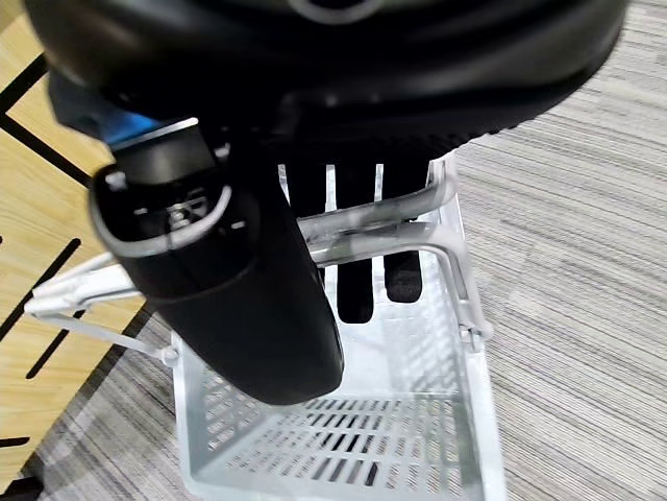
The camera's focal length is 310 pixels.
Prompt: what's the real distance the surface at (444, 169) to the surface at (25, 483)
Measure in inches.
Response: 36.8 inches

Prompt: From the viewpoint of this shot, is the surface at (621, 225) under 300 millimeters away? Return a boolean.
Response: false

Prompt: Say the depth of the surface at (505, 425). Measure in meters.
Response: 0.509 meters

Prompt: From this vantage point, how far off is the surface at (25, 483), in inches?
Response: 23.5 inches

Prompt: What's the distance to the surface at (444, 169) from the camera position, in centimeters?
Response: 10.0 centimeters

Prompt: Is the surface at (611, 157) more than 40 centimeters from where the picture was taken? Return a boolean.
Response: true

